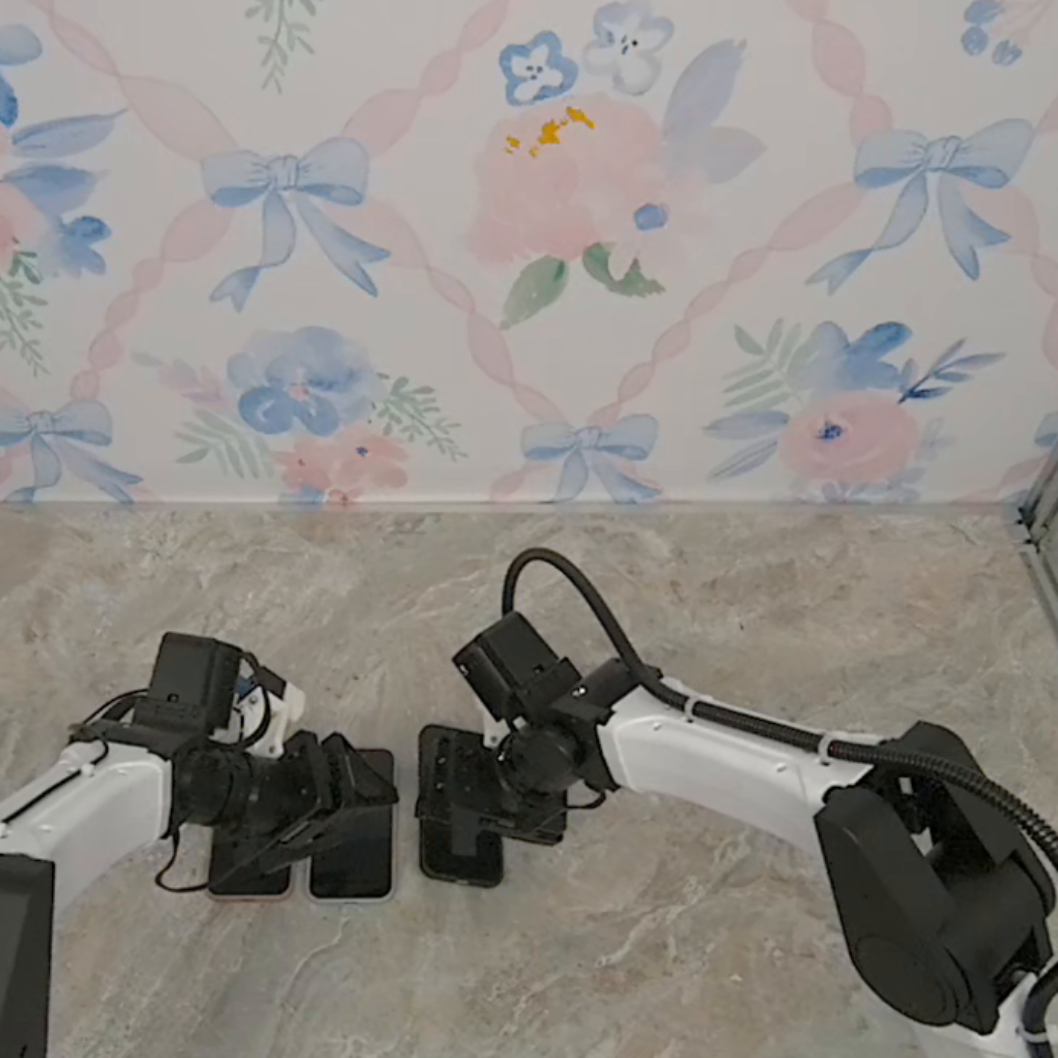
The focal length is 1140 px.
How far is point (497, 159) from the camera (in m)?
0.96
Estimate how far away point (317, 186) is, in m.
0.99
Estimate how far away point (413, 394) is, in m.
1.16
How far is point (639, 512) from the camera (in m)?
1.25
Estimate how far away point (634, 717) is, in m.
0.70
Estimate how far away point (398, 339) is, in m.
1.11
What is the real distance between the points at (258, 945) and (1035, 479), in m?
0.96
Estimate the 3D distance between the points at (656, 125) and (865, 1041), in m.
0.76
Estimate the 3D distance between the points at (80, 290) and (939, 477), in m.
0.92
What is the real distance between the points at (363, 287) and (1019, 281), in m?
0.61
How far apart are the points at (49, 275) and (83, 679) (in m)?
0.38
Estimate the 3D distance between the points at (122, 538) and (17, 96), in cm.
44.1
